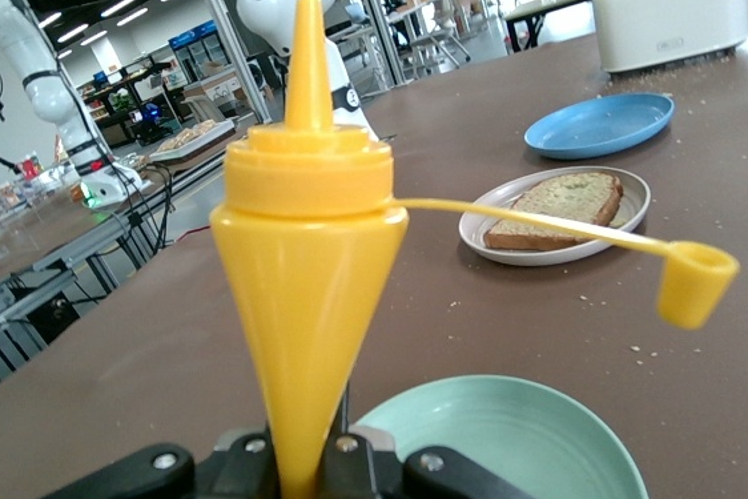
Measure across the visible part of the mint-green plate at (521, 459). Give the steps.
Actual span ≈ 16.6 cm
Opposite edges: (400, 394), (646, 490)
Apparent span = √((646 − 400)² + (490 − 394)²) = 264 px
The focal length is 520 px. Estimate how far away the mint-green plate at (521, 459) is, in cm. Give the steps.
Distance from the camera = focal length × actual span ÷ apparent span = 520 × 16.6 ÷ 264 = 32.7 cm
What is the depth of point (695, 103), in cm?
73.2
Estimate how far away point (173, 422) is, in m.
0.50
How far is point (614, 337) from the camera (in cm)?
39.4
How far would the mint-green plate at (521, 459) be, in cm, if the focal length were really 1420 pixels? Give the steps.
Distance from the camera = focal length × actual span ÷ apparent span = 1420 × 16.6 ÷ 264 = 89.3 cm
